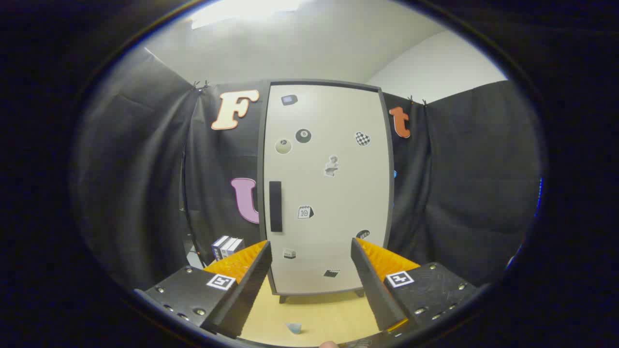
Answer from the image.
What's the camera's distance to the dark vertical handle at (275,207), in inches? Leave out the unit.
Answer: 15
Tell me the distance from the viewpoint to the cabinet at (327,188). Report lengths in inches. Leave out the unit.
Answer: 15
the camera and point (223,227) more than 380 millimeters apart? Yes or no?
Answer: Yes.
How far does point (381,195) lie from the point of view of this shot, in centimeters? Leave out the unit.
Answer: 40
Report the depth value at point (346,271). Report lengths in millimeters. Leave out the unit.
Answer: 396
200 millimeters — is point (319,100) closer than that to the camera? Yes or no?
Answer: No.
